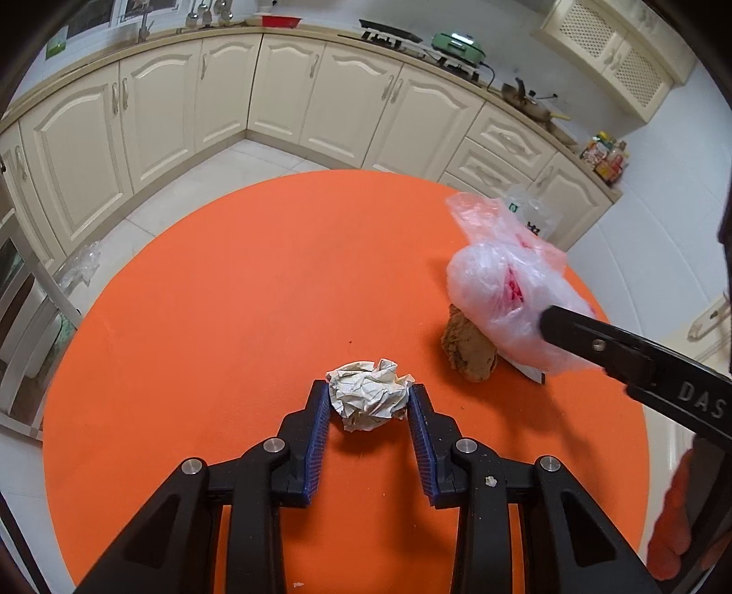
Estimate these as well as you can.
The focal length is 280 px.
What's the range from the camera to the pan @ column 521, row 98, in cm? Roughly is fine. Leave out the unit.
101

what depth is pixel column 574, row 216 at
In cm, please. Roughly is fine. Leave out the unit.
123

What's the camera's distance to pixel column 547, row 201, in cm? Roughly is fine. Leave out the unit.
124

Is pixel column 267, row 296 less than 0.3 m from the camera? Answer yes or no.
yes

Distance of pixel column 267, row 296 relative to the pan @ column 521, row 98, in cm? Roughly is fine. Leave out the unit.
165

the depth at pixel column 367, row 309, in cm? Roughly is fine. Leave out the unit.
22

